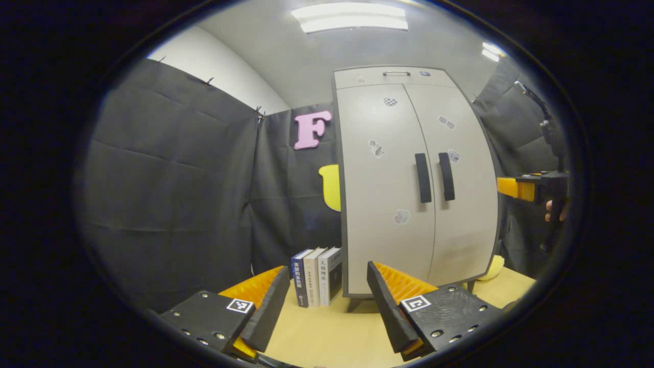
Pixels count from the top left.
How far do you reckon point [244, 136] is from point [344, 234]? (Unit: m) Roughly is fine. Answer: 1.10 m
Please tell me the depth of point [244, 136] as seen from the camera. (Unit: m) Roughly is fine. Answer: 1.09 m
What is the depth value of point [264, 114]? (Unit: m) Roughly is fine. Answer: 1.34 m
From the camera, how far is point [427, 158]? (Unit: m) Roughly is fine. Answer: 0.41 m
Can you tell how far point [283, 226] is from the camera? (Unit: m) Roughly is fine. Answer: 1.05 m
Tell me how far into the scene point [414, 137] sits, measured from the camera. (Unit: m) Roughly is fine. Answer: 0.43 m
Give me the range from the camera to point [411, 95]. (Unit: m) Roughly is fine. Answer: 0.45 m
